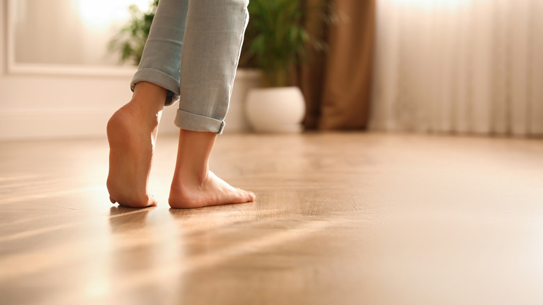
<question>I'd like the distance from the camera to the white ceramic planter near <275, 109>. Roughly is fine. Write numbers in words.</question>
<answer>four hundred twenty-seven centimetres</answer>
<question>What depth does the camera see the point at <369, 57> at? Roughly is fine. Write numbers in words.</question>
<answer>four hundred forty-six centimetres</answer>
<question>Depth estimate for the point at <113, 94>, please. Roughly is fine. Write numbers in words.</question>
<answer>three hundred ninety-eight centimetres</answer>
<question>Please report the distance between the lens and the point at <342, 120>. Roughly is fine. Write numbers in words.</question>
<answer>four hundred fifty-three centimetres</answer>
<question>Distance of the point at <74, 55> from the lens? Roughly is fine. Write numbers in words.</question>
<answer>four hundred one centimetres</answer>
